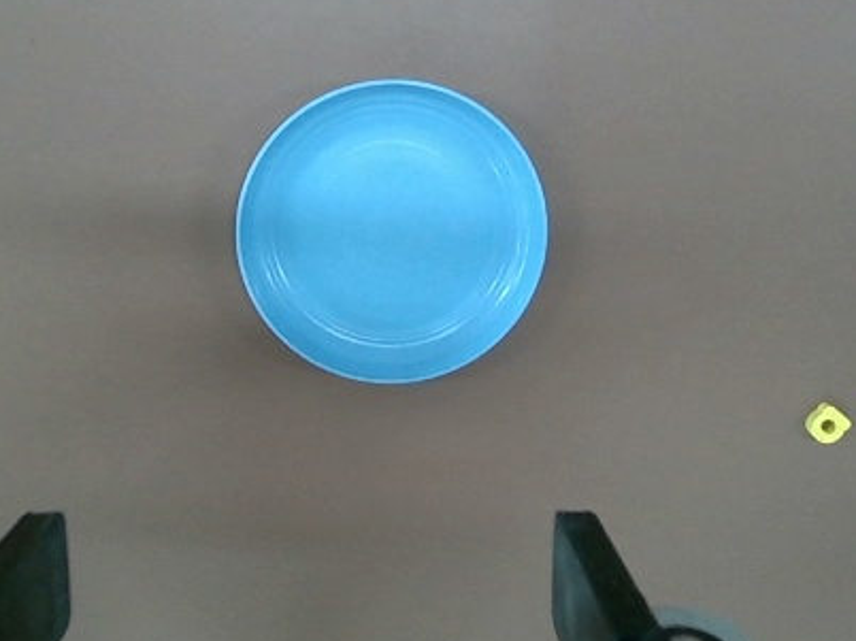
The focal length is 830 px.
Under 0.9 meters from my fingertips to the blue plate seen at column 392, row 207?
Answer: Yep.
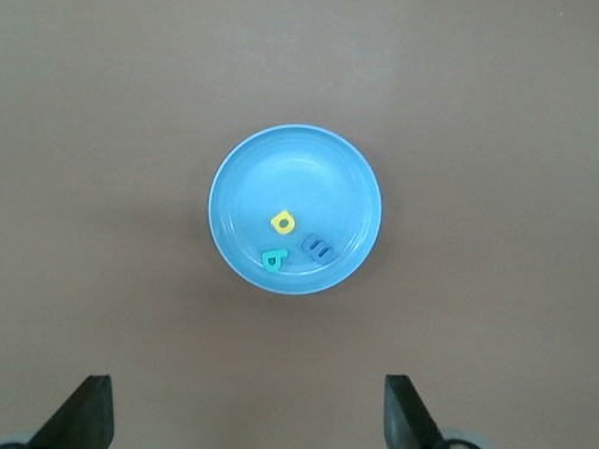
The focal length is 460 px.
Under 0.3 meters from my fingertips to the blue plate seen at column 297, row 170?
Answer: Nope.
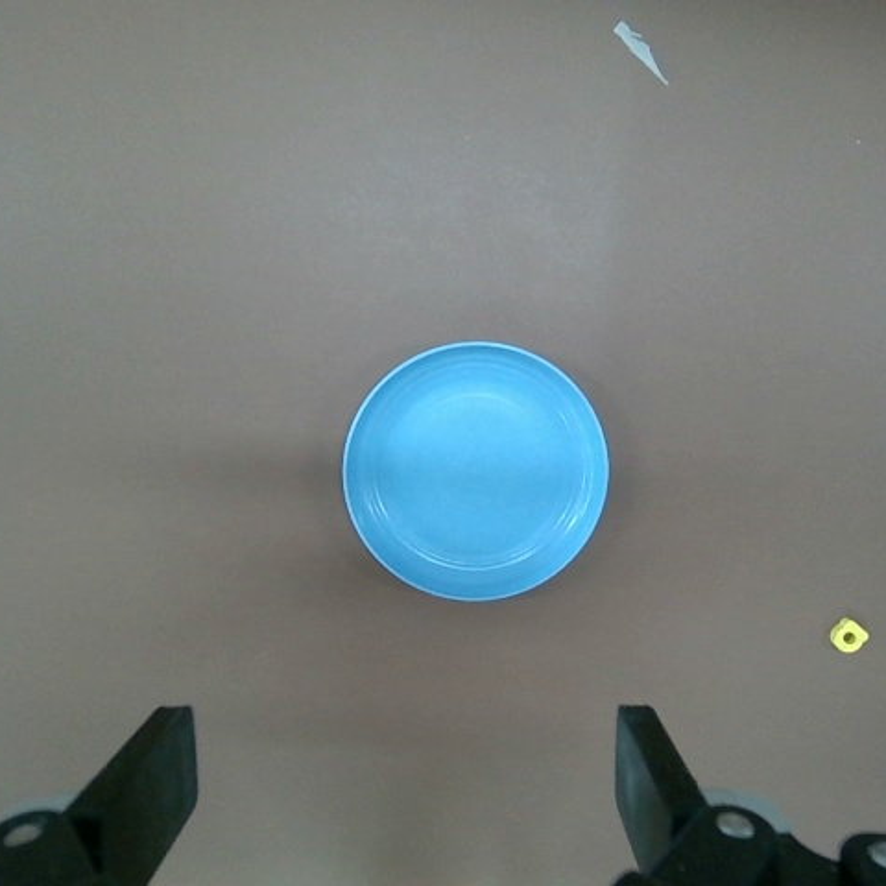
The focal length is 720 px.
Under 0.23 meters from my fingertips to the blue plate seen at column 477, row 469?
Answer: Nope.
